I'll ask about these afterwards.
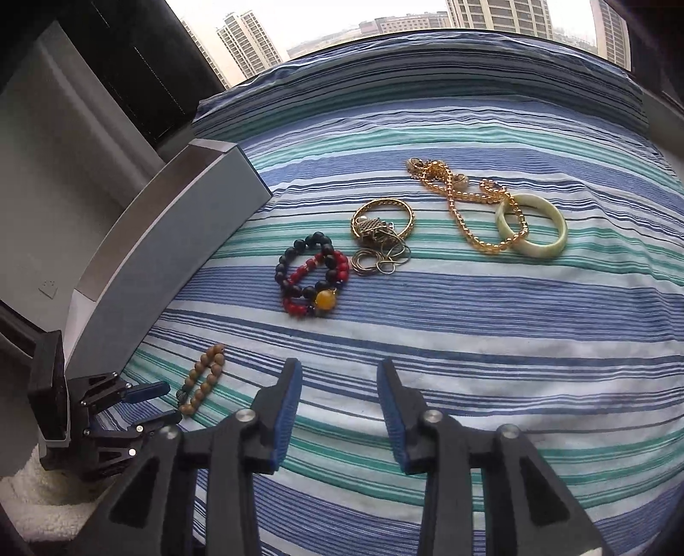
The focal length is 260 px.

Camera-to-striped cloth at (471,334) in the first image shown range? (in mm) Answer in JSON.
{"answer_mm": 180}
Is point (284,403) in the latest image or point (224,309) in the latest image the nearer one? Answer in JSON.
{"answer": "point (284,403) in the latest image"}
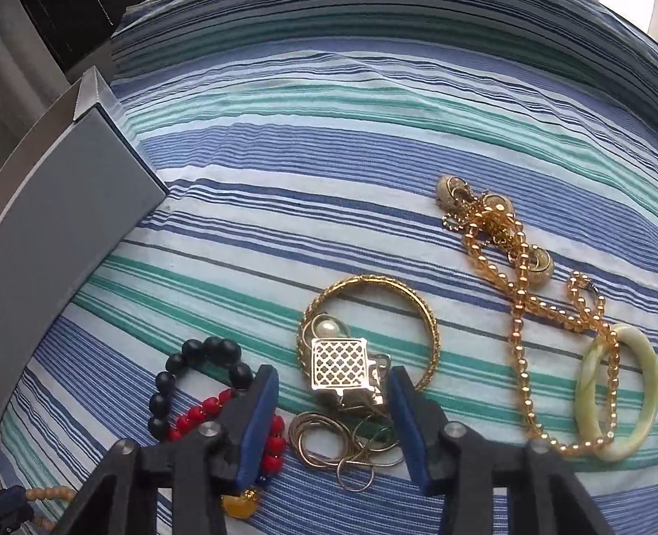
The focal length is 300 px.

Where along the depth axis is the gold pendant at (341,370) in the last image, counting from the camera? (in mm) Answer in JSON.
{"answer_mm": 119}
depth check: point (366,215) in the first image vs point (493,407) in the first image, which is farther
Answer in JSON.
{"answer": "point (366,215) in the first image"}
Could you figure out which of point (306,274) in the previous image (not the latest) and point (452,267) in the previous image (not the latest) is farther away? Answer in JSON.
{"answer": "point (306,274) in the previous image (not the latest)"}
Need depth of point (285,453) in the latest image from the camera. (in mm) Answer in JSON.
{"answer_mm": 120}
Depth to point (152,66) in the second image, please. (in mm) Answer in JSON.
{"answer_mm": 391}
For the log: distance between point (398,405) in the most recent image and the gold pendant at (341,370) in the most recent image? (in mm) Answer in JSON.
{"answer_mm": 34}
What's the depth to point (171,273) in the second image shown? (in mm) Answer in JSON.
{"answer_mm": 175}
